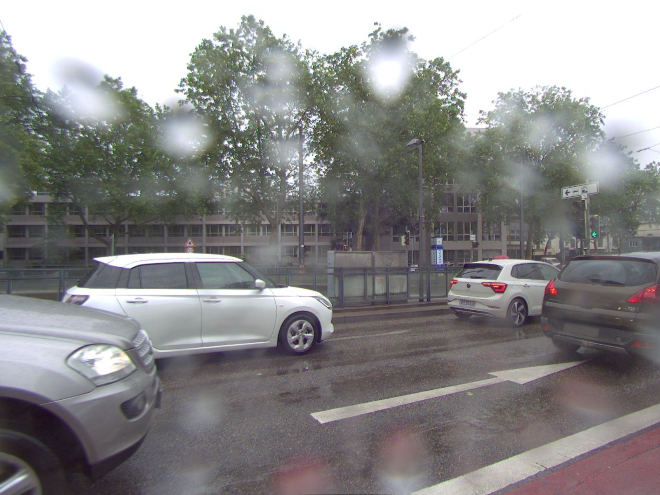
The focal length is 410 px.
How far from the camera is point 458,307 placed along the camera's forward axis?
357 inches

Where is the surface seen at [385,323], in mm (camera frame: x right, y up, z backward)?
(1447, -1903, -10579)

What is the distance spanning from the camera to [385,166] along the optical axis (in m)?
30.0

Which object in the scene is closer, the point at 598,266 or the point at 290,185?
the point at 598,266

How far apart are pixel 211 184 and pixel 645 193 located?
226ft

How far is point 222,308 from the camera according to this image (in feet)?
18.4

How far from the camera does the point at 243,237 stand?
2402 inches

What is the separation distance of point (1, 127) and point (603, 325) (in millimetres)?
33932

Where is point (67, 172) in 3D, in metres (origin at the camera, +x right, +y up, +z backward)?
(-27.29, 7.50, -43.61)

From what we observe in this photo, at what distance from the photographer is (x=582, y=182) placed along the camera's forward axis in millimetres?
15545

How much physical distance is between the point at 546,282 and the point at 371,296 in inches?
206

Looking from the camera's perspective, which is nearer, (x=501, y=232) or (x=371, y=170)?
(x=371, y=170)

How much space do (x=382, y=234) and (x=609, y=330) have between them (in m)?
56.8

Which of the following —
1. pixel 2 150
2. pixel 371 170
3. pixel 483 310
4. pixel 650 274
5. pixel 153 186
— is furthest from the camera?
pixel 153 186

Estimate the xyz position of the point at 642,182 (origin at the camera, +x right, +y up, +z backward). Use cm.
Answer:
(5206, 1043, -6557)

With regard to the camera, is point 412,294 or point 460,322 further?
point 412,294

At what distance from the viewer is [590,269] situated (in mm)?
5350

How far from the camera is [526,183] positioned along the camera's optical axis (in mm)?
47603

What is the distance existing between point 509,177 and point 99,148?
4526cm

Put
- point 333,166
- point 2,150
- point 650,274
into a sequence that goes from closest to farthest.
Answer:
point 650,274
point 2,150
point 333,166

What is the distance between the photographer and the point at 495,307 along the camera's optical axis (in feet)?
27.7

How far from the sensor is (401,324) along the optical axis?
35.9 ft

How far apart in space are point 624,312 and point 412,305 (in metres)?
6.03
